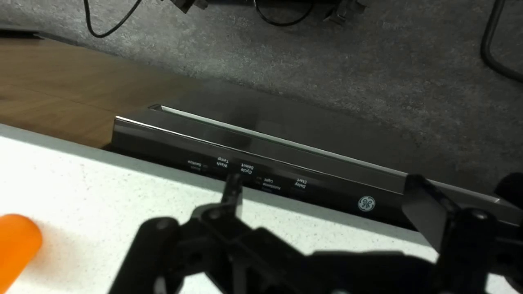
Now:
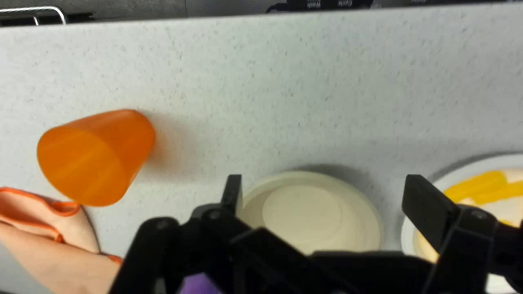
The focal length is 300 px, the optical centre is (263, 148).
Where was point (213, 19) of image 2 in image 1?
[126, 171]
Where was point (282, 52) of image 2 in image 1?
[179, 210]
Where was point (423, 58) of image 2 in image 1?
hidden
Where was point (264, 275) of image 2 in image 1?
on the gripper
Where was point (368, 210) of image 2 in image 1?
out of view
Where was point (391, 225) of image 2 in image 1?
out of view
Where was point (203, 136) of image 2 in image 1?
[91, 255]
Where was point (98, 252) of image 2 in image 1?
out of view
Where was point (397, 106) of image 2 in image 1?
hidden
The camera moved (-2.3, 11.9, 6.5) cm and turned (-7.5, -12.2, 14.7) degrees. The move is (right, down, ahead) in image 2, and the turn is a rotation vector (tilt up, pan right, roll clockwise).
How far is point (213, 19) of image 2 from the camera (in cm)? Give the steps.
In image 1: (126, 171)
Lens distortion: small
Without the rotation = (126, 171) rotated by (7.5, 12.2, -14.7) degrees = (202, 155)
Disparity in y = 155 − 19 = 136 px
Pixels from centre = 155 − 148 = 7 px
Depth = (focal length × move down − pixels from centre × move ahead) / disparity = (300 × 11.9 − 7 × 6.5) / 136 = (3570 − 45.5) / 136 = 3524.5 / 136 = 25.9 cm
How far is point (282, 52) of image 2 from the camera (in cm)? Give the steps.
In image 1: (179, 210)
Lens distortion: small
Without the rotation = (179, 210) rotated by (7.5, 12.2, -14.7) degrees = (258, 179)
Disparity in y = 179 − 52 = 127 px
Pixels from centre = 179 − 148 = 31 px
Depth = (focal length × move down − pixels from centre × move ahead) / disparity = (300 × 11.9 − 31 × 6.5) / 127 = (3570 − 201.5) / 127 = 3368.5 / 127 = 26.5 cm
